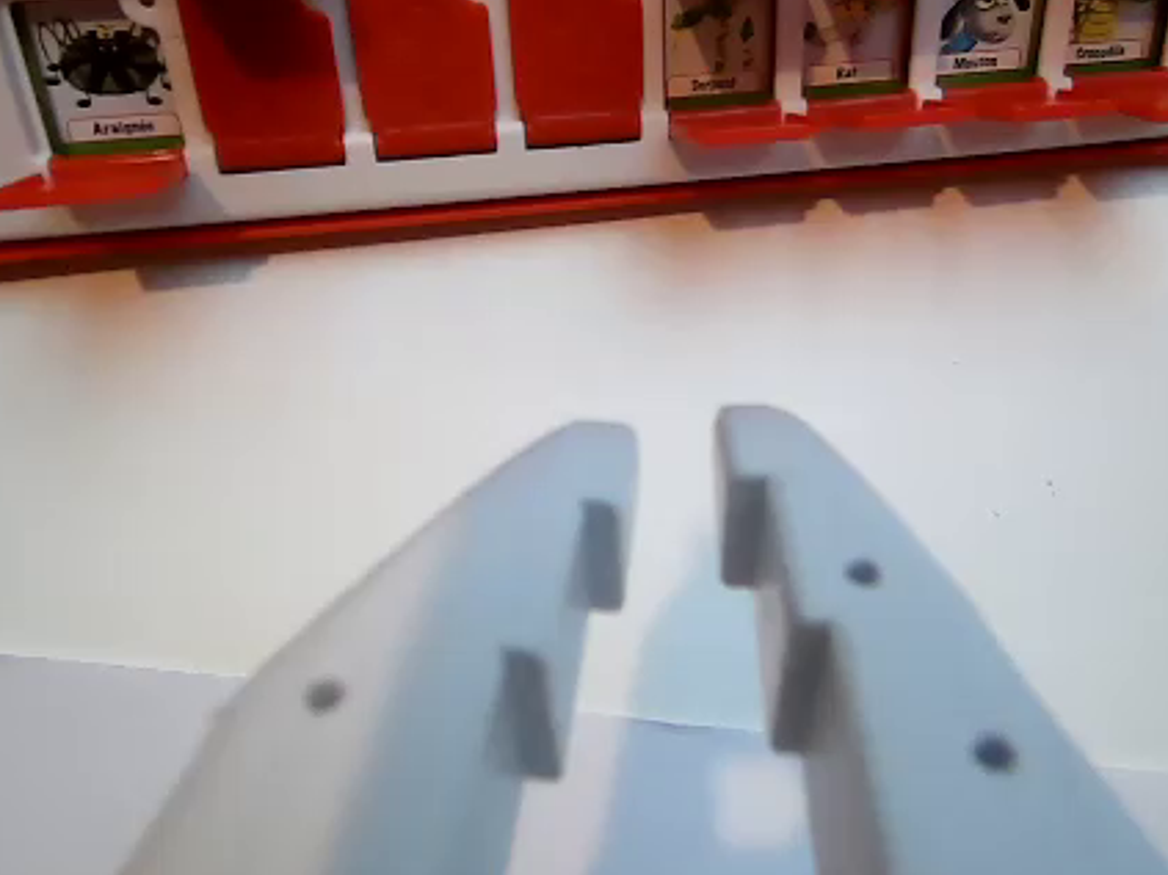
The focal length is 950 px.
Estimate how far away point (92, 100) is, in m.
0.190
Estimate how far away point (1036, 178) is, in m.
0.235
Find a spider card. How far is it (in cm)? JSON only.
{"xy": [98, 70], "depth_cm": 18.7}
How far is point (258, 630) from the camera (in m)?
0.187
